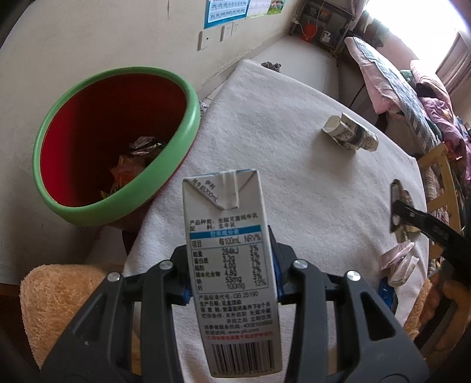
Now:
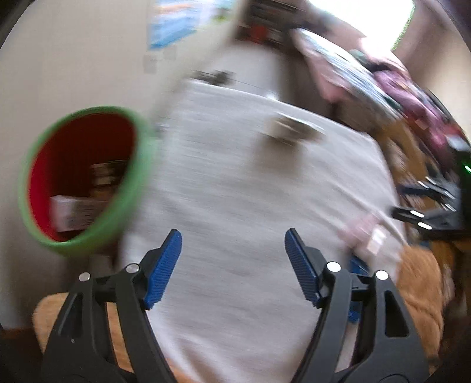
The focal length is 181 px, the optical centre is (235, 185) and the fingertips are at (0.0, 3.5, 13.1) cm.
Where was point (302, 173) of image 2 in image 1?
[352, 180]
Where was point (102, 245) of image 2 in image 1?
[121, 217]
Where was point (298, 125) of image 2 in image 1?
[354, 127]
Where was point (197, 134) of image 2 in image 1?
[248, 114]
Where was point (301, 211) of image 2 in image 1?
[346, 222]
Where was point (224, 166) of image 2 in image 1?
[273, 154]
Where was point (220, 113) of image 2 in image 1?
[274, 97]
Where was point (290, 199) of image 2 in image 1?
[337, 206]
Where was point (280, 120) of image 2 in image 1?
[337, 116]
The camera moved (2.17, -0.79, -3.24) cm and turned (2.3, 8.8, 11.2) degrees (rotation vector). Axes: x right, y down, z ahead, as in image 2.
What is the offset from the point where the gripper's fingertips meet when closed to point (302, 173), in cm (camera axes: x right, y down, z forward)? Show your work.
Same point in image 1: (352, 180)
Lens distortion: too large to triangulate
Depth: about 28.5 cm
Right of the camera: about 11.2 cm
Down from the camera: about -1.9 cm
Offset = (right, down, depth) - fingertips = (11.2, -1.9, 28.5) - (0.0, 3.5, 13.1) = (11.2, -5.4, 15.4) cm
Is that point where the fingertips would close? no
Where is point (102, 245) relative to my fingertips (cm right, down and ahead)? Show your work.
Same point in image 1: (121, 217)
Lens distortion: too large to triangulate
Depth: about 15.4 cm
Right of the camera: about -14.8 cm
Down from the camera: about 6.7 cm
Offset = (right, down, depth) - fingertips = (-14.8, 6.7, 15.4) - (0.0, 3.5, 13.1) = (-14.8, 3.2, 2.3) cm
Is that point where the fingertips would close? no
